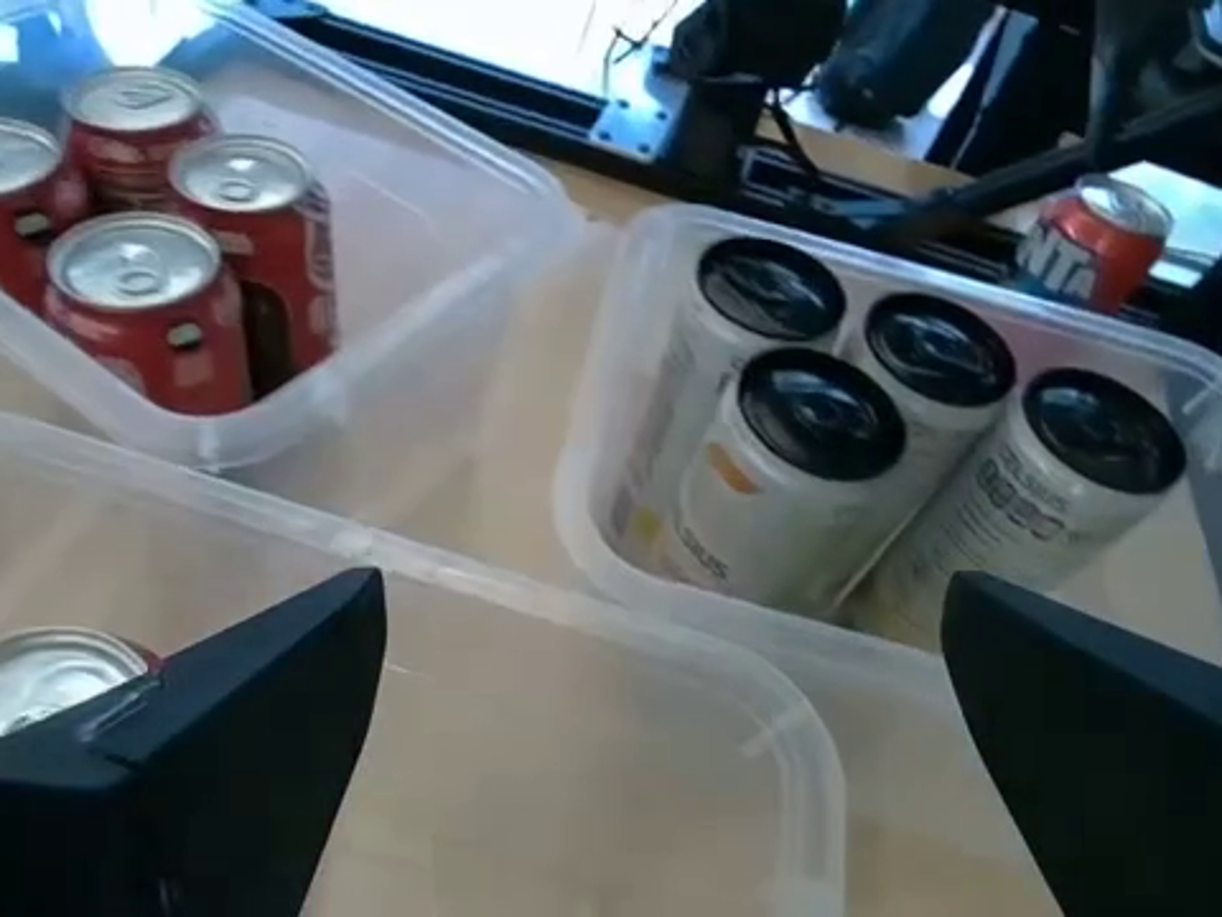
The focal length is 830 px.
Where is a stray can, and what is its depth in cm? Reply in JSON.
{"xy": [1090, 235], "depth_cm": 48.2}
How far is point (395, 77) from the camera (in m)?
0.655
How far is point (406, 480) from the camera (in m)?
0.417
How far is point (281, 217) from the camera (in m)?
0.333
